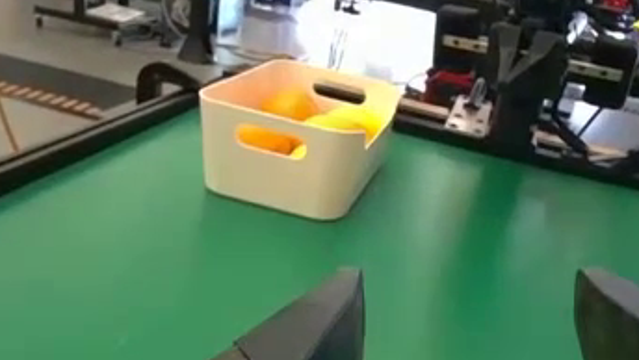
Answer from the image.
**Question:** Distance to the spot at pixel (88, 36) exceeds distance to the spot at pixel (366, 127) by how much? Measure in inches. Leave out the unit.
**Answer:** 156.9

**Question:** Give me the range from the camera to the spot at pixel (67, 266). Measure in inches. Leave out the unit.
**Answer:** 16.3

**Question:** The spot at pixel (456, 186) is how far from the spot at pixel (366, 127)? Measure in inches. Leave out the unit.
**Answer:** 4.6

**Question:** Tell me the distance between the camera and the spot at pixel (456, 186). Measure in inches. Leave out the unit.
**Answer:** 24.6

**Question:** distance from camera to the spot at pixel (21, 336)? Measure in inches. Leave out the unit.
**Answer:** 13.7

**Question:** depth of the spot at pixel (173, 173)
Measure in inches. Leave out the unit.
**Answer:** 22.3

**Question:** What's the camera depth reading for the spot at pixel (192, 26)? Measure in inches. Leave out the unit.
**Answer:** 167.2

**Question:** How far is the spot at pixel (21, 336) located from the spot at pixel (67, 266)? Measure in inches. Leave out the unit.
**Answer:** 2.9

